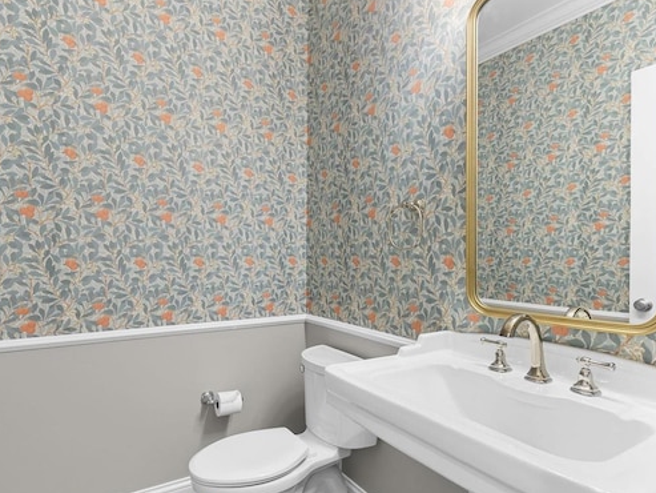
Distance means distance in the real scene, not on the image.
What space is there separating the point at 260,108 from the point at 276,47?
35 cm

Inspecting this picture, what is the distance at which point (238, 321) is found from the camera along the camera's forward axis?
2032 millimetres

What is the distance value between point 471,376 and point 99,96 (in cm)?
178

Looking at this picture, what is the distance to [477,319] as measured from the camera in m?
1.40

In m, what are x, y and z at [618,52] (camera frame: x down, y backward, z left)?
(-0.48, -1.10, -0.73)

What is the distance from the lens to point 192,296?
1.91 m

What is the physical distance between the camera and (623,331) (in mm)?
1060

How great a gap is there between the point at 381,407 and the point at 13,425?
1.47 m

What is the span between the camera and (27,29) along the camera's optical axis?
156 cm

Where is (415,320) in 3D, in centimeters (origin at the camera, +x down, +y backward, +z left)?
(29, -161, -34)

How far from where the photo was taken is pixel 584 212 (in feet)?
3.80

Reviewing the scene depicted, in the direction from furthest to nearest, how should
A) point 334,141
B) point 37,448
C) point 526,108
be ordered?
point 334,141 > point 37,448 > point 526,108

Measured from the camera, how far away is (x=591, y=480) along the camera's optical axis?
63 centimetres

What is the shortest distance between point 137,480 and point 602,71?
7.31 feet

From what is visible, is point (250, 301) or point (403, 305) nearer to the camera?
point (403, 305)

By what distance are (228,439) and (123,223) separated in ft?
3.34

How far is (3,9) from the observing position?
1.52 m

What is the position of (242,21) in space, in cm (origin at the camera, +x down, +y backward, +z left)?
(-111, -207, 43)

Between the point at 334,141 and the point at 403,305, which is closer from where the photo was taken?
the point at 403,305

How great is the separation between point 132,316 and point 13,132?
2.79 ft

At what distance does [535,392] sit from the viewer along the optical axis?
1076 mm

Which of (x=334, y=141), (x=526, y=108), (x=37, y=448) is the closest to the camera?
(x=526, y=108)

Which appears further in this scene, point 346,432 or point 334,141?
point 334,141
